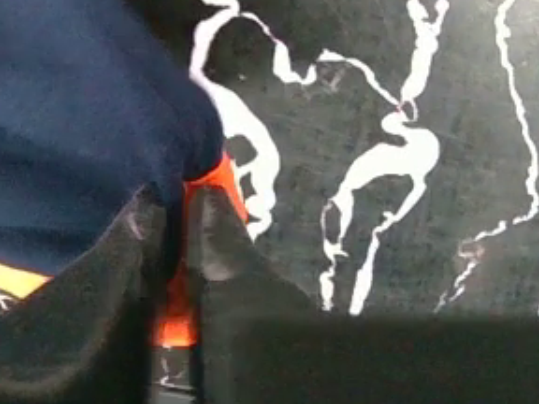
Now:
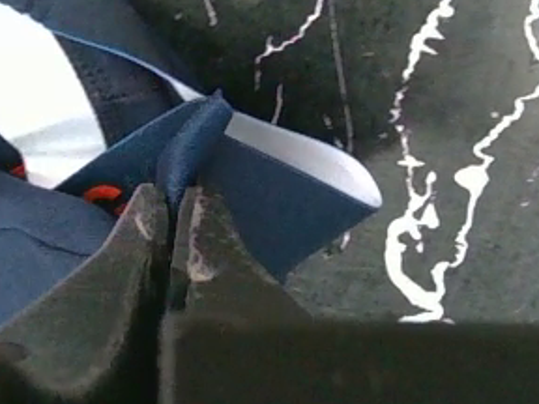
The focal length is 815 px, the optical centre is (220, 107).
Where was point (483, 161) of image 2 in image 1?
out of view
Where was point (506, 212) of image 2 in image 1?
out of view
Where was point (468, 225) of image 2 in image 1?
out of view
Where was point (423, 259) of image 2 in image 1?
out of view
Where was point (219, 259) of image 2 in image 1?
on the gripper
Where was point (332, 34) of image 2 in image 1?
out of view
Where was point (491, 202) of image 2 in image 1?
out of view
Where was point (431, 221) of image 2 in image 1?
out of view
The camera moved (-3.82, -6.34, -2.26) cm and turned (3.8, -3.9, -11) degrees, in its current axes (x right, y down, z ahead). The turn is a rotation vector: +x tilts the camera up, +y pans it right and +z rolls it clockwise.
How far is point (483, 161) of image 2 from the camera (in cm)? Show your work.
Same point in image 1: out of view, so can't triangulate
Depth by eye ≈ 19.4 cm
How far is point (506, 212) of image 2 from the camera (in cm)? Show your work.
Same point in image 1: out of view, so can't triangulate
Depth by eye ≈ 19.8 cm
